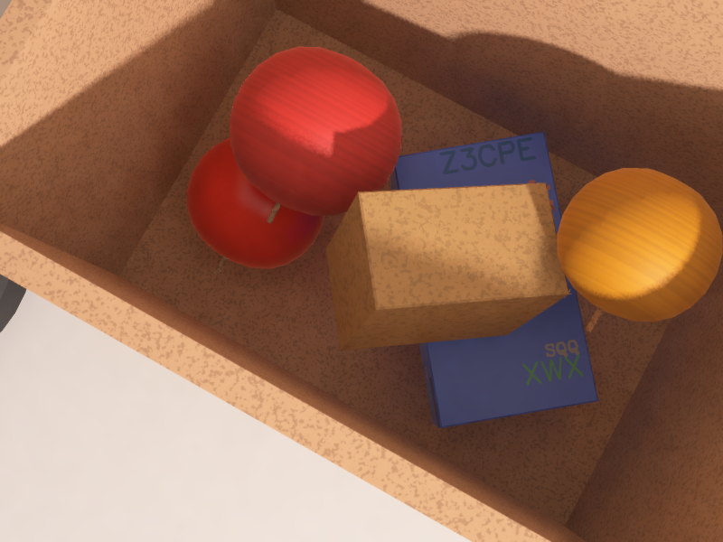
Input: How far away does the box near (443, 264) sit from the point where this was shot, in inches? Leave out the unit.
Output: 14.3
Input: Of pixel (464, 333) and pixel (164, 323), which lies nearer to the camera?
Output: pixel (164, 323)
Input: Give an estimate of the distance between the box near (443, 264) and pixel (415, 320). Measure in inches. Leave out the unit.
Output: 1.1
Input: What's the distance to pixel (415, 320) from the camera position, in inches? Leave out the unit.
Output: 14.8
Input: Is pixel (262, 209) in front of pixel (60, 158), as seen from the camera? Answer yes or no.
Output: no
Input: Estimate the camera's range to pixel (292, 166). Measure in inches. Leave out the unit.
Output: 15.4
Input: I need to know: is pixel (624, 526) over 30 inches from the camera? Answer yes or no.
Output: no
